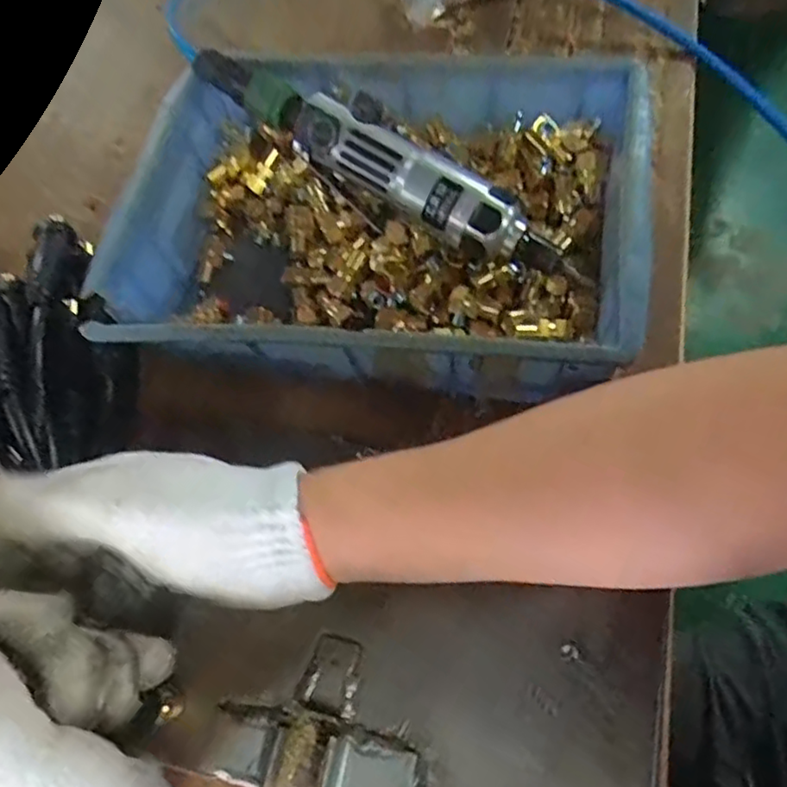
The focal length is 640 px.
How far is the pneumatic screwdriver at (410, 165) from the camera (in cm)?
38.1
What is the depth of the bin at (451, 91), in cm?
38.7
